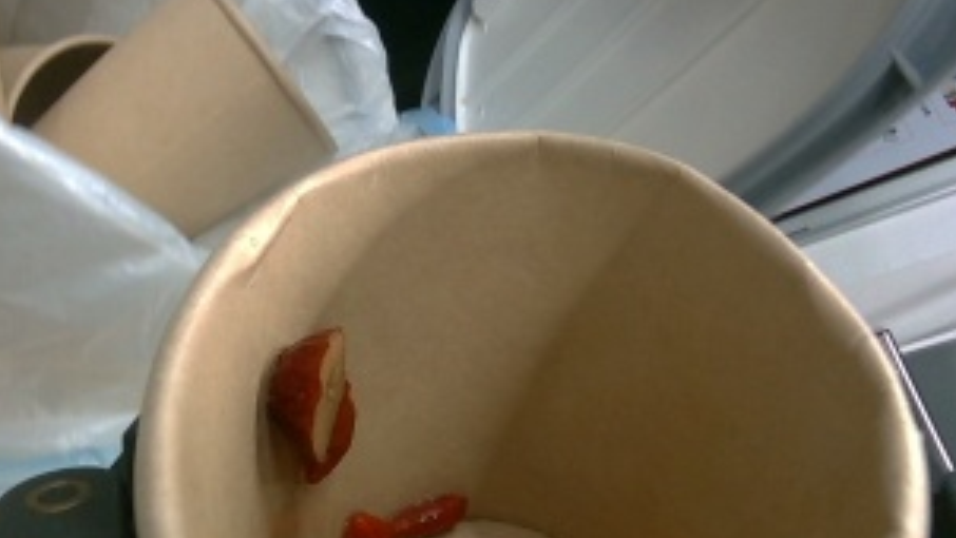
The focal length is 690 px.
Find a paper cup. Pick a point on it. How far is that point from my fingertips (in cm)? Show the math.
Where the fingertips would meet: at (486, 352), depth ≈ 11.2 cm
Paper cup: at (622, 378), depth ≈ 11.1 cm
Forward = object depth - fingertip depth = 11.1 - 11.2 = -0.1 cm
Right of the fingertips ≈ 2.2 cm
Down from the fingertips ≈ 0.4 cm
Straight-line distance = sqrt(forward^2 + right^2 + down^2) = sqrt((-0.1)^2 + 2.2^2 + 0.4^2) = 2.2 cm
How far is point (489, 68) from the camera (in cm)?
27.4
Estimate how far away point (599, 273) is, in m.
0.103
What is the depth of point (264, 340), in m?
0.085
